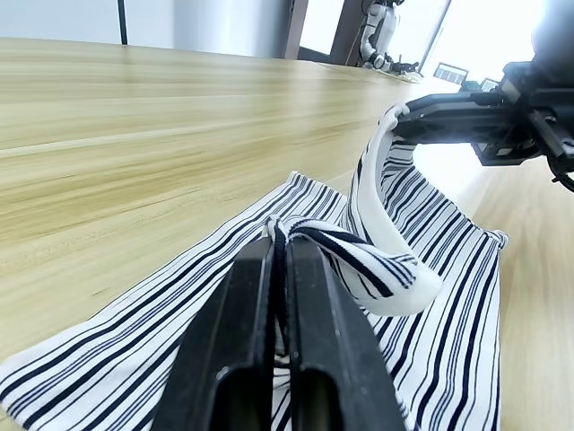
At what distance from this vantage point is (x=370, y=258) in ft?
0.296

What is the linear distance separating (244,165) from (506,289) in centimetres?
31.3

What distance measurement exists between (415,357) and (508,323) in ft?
0.335

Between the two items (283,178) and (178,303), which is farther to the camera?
(283,178)

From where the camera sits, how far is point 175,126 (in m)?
0.395

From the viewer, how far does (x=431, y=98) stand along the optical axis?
18.3 centimetres

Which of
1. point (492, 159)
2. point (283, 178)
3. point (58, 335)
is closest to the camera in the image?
point (58, 335)

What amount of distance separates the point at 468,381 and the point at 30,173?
0.396 metres

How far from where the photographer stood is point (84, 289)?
0.578ft

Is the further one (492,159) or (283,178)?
(283,178)

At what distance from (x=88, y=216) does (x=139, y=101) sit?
0.986 ft

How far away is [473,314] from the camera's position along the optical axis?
0.733 ft

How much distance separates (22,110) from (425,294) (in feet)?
1.595

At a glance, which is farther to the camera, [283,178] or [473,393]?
[283,178]

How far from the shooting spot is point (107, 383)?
0.140m

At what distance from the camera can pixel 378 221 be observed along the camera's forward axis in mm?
124

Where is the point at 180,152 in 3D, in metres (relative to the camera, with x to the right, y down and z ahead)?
(-0.136, -0.099, 0.342)

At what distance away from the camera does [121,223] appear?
0.228 m

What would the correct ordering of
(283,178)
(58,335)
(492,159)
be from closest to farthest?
(58,335) → (492,159) → (283,178)

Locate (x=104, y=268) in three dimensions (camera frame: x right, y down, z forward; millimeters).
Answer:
(-129, 26, 191)

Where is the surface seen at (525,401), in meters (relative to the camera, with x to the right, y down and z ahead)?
(0.156, 0.113, 0.176)

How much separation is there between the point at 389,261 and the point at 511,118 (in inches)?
6.65

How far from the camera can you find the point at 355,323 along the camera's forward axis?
62mm
